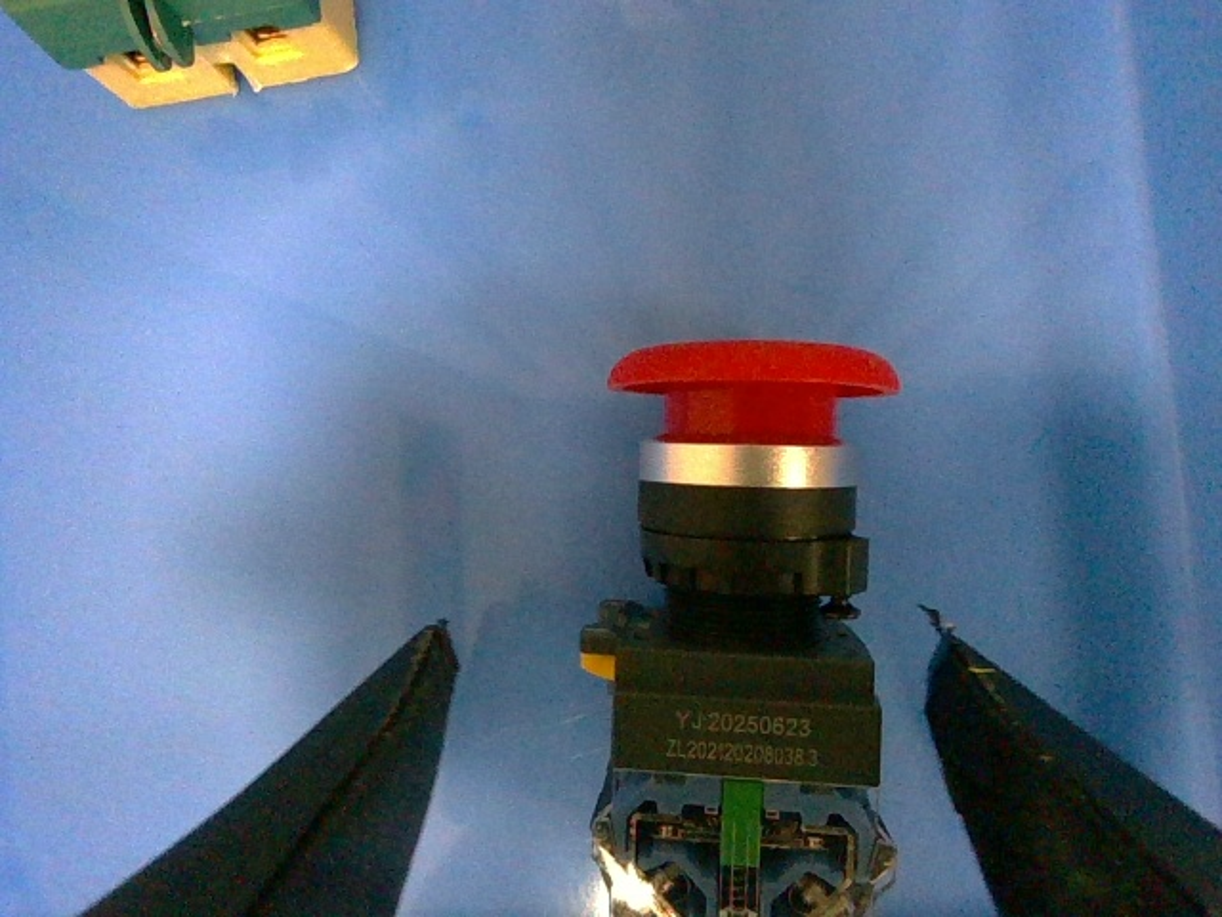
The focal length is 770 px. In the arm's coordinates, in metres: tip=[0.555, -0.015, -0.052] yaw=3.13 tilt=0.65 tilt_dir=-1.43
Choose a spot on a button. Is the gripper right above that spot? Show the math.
Button: at (749, 554)
Where the gripper would land: (677, 630)
Gap right in the picture ≈ 0.008 m
Gap up in the picture ≈ 0.010 m
Picture right, in the arm's axes = (cos(yaw), sin(yaw)) = (cos(3.13), sin(3.13)) = (-1.000, 0.012)
Picture up, in the arm's axes = (-sin(yaw), cos(yaw)) = (-0.012, -1.000)
Move = gap right × picture right + gap up × picture up = 0.008 × (-1.000, 0.012) + 0.010 × (-0.012, -1.000) = (-0.008, -0.010) m
Goal = tip + move = (0.555, -0.015) + (-0.008, -0.010) = (0.547, -0.025) m
Distance to move = √((-0.008)² + (-0.010)²) = 0.013 m
Lined up (within 0.02 m)? 0.013 < 0.02, so yes
